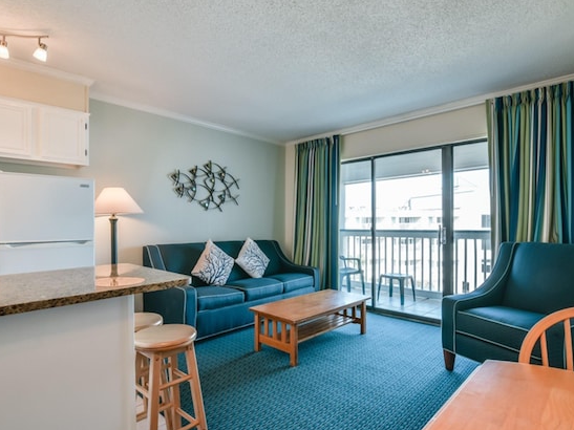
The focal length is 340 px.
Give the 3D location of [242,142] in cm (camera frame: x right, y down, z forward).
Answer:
(-65, -107, 498)

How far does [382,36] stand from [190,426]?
8.79ft

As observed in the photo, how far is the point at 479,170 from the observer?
3694mm

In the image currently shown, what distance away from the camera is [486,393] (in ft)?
2.86

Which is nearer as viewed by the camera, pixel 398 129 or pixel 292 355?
pixel 292 355

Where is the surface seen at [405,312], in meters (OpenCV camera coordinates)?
(1.50, 1.23, 4.17)

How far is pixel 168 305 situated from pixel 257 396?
1.49m

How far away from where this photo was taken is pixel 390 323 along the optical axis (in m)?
3.90

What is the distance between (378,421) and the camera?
197cm

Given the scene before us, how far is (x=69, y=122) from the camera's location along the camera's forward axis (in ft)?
9.94

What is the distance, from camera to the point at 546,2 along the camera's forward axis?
2017 millimetres

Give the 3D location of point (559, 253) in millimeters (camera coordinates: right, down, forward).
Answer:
(2231, 315, 2699)

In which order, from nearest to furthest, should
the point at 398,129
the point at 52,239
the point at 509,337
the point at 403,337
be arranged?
the point at 509,337
the point at 52,239
the point at 403,337
the point at 398,129

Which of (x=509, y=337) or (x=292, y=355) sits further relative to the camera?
(x=292, y=355)

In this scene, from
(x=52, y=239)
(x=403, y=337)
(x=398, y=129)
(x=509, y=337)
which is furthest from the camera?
(x=398, y=129)

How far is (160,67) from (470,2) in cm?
235

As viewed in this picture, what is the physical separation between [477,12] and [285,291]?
3.25 metres

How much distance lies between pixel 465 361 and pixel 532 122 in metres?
2.30

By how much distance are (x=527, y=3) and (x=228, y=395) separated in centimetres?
313

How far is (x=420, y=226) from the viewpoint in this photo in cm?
434

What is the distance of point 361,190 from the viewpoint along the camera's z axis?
15.8 feet

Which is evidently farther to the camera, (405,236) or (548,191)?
(405,236)

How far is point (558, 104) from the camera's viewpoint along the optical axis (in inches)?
119
